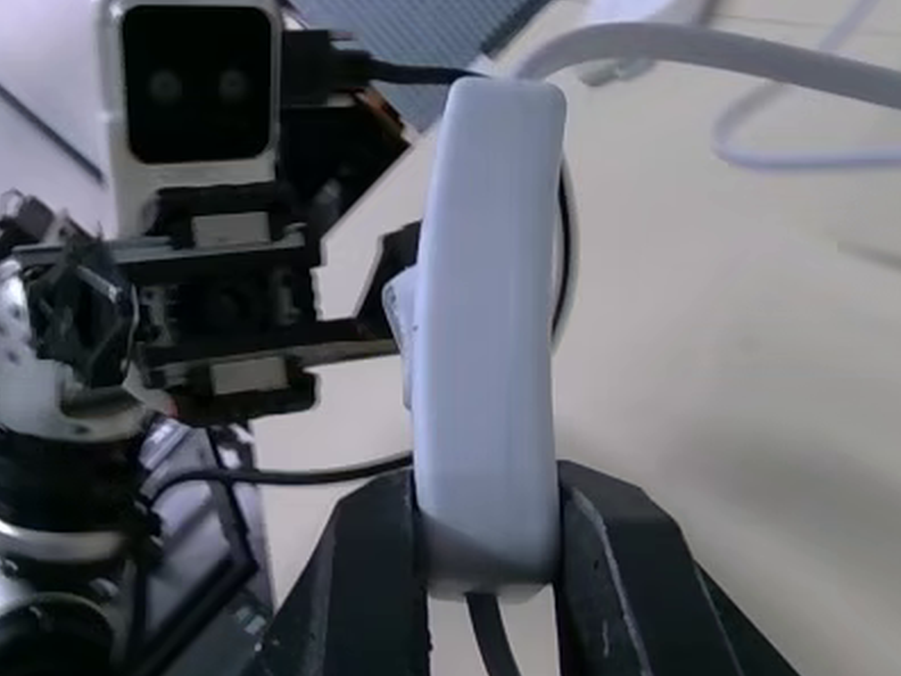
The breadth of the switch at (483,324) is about 0.014 m.
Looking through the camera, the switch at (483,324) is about 0.088 m away.
